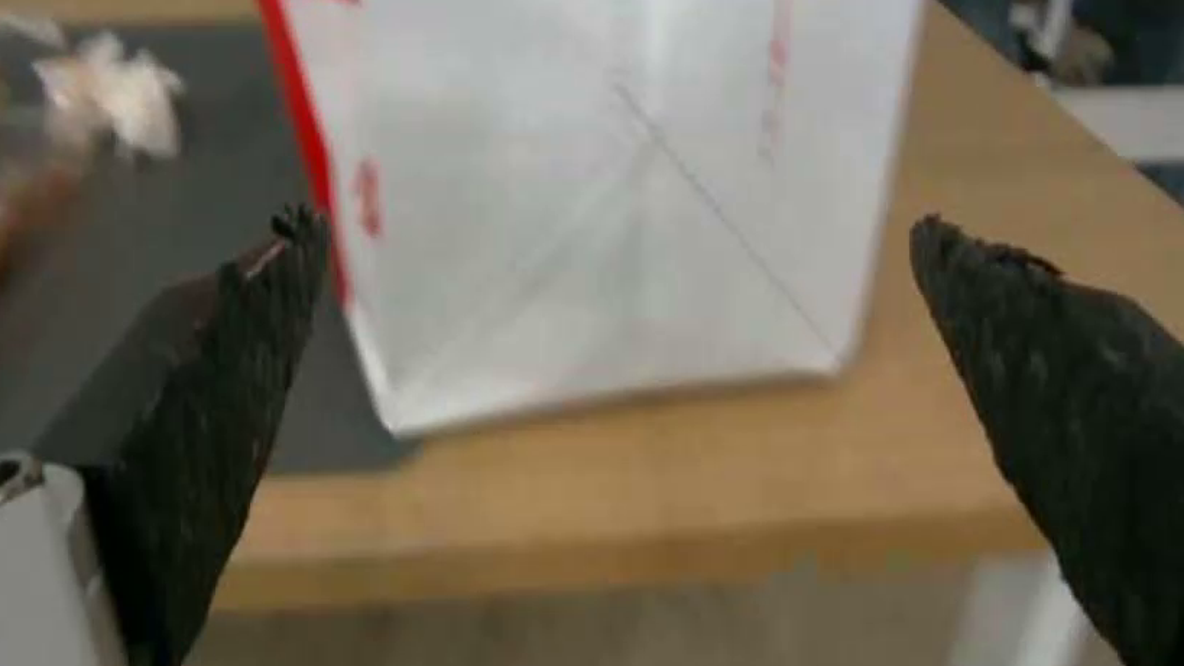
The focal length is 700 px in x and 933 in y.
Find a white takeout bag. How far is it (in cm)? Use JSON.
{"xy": [622, 49], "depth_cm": 24.0}
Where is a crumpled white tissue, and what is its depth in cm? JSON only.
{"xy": [114, 96], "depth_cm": 44.1}
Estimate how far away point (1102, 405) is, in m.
0.084
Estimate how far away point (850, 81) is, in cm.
26.2
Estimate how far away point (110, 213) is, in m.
0.399
